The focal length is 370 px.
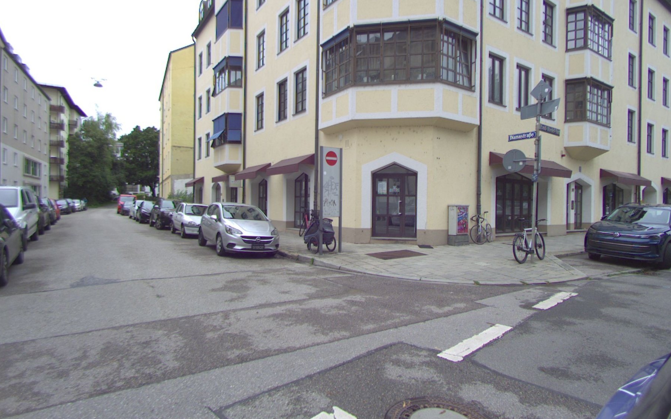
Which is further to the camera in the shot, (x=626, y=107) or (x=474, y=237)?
(x=626, y=107)

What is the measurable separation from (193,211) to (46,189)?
46061 mm

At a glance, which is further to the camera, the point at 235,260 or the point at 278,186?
the point at 278,186

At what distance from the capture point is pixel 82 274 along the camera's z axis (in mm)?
7266

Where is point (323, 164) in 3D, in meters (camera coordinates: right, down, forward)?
(-0.33, -1.19, 10.21)

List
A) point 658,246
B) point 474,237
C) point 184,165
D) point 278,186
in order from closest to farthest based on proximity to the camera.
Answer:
point 658,246 < point 474,237 < point 278,186 < point 184,165

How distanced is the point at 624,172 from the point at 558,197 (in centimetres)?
647

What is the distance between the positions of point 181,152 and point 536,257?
3780cm

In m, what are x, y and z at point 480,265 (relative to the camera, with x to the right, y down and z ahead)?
(3.57, 1.32, 9.27)

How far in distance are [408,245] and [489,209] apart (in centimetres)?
397

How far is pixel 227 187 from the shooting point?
24.2 meters

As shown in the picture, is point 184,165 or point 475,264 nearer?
point 475,264

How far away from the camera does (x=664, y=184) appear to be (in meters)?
25.0

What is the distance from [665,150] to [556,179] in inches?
582

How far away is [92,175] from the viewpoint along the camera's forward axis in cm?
6544

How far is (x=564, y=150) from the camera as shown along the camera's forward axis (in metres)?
17.2

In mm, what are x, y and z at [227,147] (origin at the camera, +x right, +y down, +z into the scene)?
(-6340, -3521, 21766)

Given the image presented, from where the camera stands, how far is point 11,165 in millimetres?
35832

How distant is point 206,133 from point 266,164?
12345 mm

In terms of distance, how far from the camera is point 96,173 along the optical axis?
202ft

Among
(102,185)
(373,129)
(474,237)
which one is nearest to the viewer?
(373,129)

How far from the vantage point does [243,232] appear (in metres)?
9.96

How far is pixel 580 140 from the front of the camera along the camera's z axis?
17.1 meters
